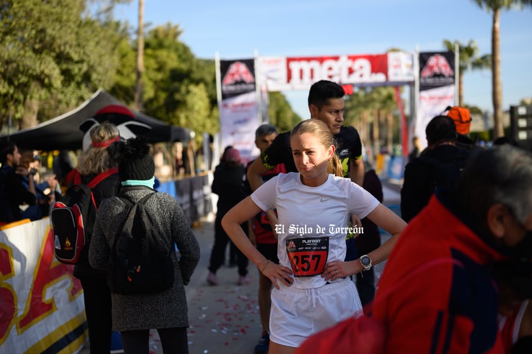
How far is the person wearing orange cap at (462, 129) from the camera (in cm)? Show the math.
Edge pixels: (457, 106), (467, 148)
True span ≈ 39.4 cm
Span in the image = √((467 − 457)² + (148 − 106)²) = 43 px
Focal length ≈ 610 px
Distance = focal length × true span ÷ span in the image = 610 × 39.4 ÷ 43 = 558.9 cm
